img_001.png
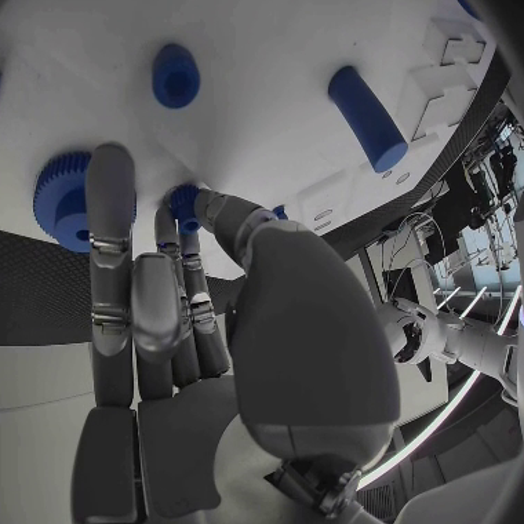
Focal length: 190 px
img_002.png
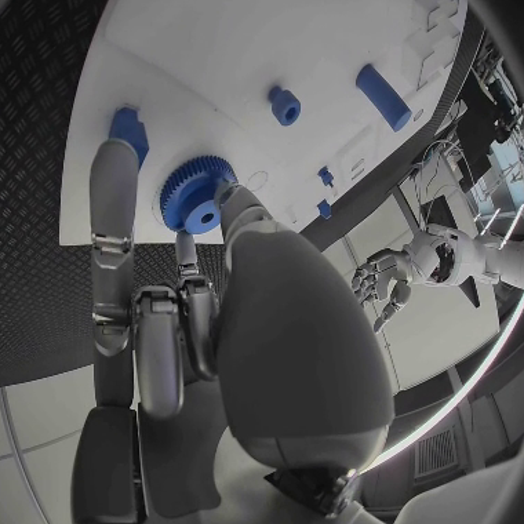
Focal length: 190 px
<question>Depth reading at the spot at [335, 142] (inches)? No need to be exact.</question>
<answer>About 7 inches.</answer>
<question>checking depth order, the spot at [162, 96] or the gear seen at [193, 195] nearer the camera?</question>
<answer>The spot at [162, 96].</answer>
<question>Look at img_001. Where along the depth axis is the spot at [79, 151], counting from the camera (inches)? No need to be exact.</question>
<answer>About 2 inches.</answer>
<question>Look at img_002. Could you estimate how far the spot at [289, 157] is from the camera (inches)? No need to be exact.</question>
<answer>About 6 inches.</answer>
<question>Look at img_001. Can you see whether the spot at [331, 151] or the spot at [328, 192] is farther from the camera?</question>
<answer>The spot at [328, 192].</answer>
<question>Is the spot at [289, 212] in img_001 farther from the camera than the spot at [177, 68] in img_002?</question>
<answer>Yes.</answer>
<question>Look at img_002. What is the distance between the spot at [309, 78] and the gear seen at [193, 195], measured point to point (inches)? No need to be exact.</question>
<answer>About 4 inches.</answer>
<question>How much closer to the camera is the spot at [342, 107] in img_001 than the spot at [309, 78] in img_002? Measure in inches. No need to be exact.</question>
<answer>1 inch.</answer>
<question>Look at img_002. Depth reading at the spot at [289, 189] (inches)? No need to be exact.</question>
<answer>About 9 inches.</answer>
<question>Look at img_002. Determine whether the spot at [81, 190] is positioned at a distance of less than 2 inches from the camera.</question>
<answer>No.</answer>
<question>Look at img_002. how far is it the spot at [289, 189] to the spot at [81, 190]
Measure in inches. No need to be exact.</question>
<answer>About 8 inches.</answer>
